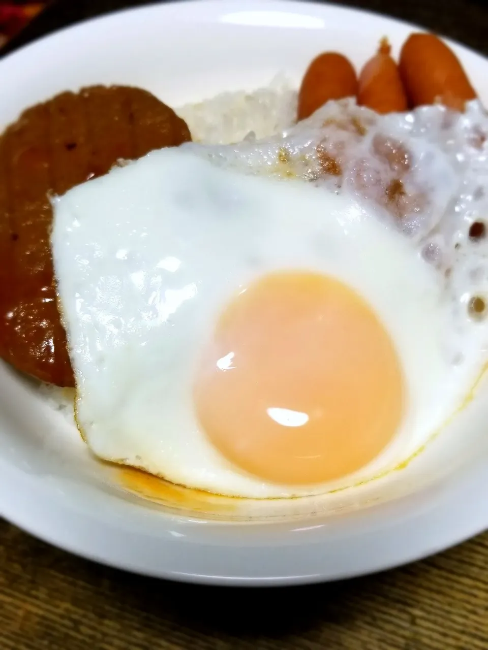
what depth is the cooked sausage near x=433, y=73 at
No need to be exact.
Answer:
0.24m
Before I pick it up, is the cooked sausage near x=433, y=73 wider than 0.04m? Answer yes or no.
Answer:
No
